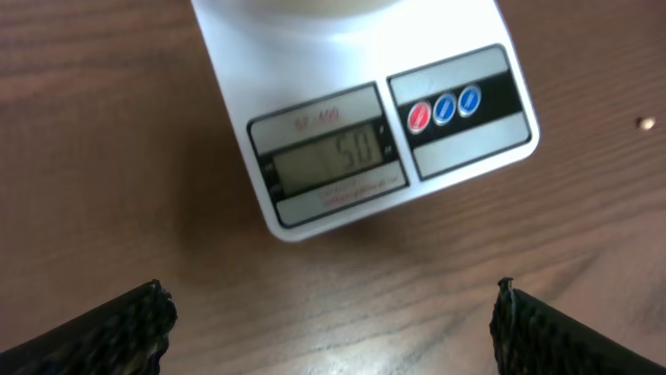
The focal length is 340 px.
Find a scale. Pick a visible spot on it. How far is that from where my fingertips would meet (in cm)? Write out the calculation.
Where the fingertips would meet: at (332, 307), depth ≈ 9.5 cm
Scale: at (380, 108), depth ≈ 16.6 cm
Ahead = object depth − fingertip depth = 16.6 − 9.5 = 7.1 cm
Right of the fingertips ≈ 2.3 cm
Down from the fingertips ≈ -7.3 cm
Distance = √(ahead² + right² + down²) = √(7.1² + 2.3² + (-7.3)²) = 10.4 cm
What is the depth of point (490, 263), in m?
0.182
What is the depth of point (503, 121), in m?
0.174
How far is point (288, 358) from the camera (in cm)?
16.8
